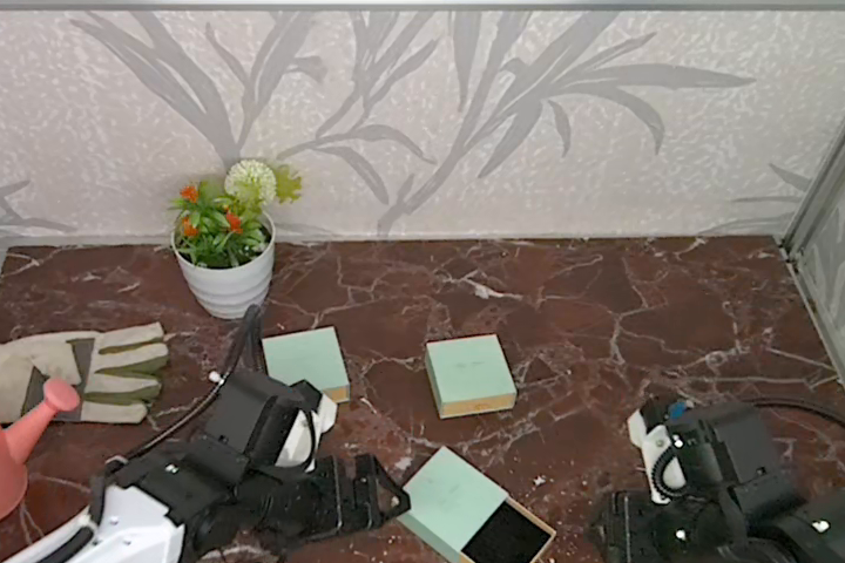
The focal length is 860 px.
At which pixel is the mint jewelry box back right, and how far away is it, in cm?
(471, 377), 105.5 cm
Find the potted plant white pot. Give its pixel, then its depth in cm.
(242, 290), 110.0 cm
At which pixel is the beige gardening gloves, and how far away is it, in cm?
(115, 373), 108.4 cm
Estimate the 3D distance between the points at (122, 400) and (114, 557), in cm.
52.9
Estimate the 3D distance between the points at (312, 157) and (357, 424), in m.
0.37
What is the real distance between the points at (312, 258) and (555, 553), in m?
0.52
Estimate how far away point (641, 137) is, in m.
1.15
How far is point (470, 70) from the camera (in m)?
1.07
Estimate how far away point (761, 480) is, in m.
0.61
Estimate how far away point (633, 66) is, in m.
1.06
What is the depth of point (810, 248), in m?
1.25
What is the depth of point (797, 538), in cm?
54.7
